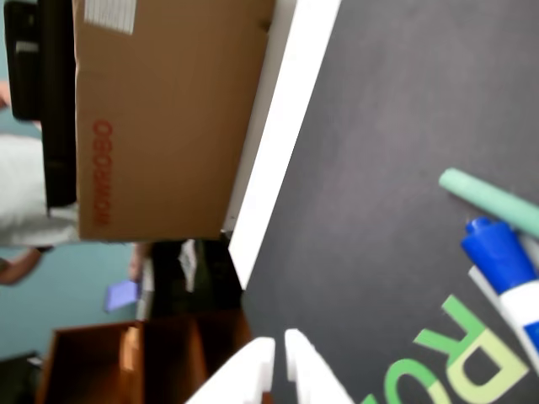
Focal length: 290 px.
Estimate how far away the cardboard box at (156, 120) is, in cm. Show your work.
Physical size ≈ 23.0 cm
Edge pixels: (76, 120), (248, 120)
Size in the image = 248 - 76 = 172 px
Depth = focal length · physical size / size in the image = 290 · 23.0 / 172 = 38.8 cm
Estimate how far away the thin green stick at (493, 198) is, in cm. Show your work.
Physical size ≈ 1.0 cm
Edge pixels: (487, 212), (499, 188)
Size in the image = √((499 - 487)² + (212 - 188)²) = 27 px
Depth = focal length · physical size / size in the image = 290 · 1.0 / 27 = 10.7 cm
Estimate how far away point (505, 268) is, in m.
0.104
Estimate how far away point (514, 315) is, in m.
0.100
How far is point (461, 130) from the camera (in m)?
0.136
